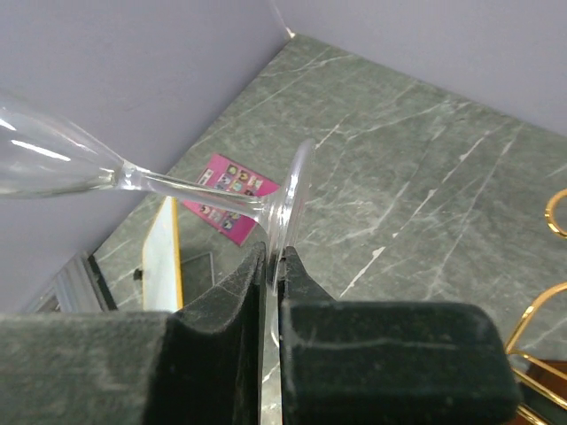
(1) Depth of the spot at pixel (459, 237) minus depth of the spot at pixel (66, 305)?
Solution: roughly -11.2 in
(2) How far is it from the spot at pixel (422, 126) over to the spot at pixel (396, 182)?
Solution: roughly 4.3 in
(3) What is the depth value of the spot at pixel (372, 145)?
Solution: roughly 23.6 in
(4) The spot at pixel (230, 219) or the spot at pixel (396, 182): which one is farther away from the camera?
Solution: the spot at pixel (230, 219)
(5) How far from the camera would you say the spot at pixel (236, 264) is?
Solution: roughly 24.3 in
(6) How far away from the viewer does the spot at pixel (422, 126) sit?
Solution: roughly 22.6 in
